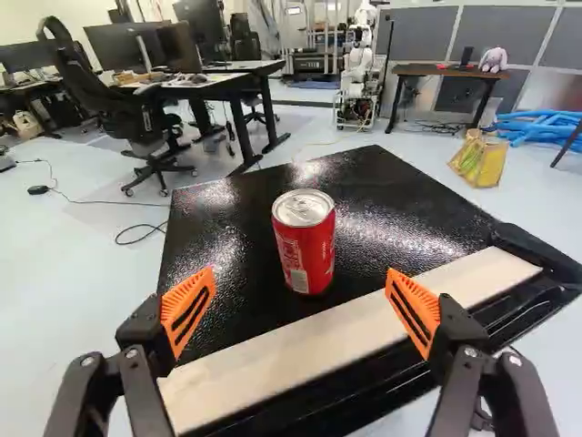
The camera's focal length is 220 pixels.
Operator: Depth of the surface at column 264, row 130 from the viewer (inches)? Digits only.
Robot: 117.3
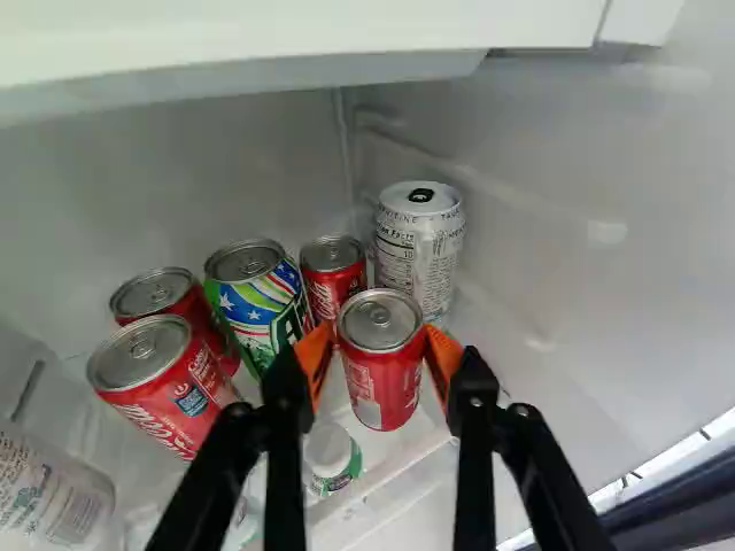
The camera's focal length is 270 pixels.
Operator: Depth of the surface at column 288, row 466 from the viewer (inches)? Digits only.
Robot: 3.8
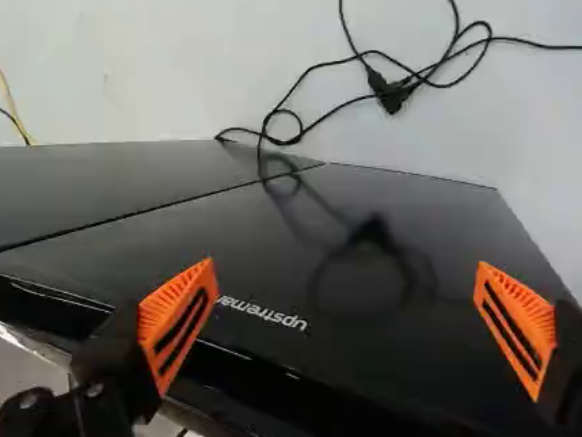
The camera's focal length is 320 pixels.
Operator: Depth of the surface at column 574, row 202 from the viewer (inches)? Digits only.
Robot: 27.0
